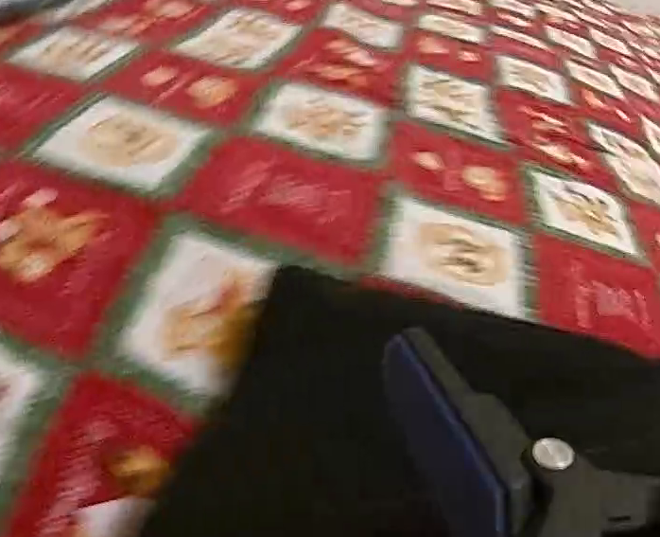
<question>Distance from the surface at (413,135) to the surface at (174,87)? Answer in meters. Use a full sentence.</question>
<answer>In the real scene, the surface at (174,87) and the surface at (413,135) are separated by 0.17 m, point to point.</answer>
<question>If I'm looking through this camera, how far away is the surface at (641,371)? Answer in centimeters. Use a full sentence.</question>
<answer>From the lens, the surface at (641,371) is about 25 cm away.</answer>
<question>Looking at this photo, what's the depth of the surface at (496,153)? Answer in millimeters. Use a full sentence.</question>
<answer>The surface at (496,153) appears at a camera distance of 413 mm.</answer>
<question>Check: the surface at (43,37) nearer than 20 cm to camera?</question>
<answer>no</answer>
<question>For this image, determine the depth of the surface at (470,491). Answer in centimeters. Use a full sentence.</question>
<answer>The range from the camera to the surface at (470,491) is 9 cm.</answer>
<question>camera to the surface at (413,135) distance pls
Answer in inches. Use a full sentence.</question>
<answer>The camera is separated from the surface at (413,135) by 16 in.</answer>
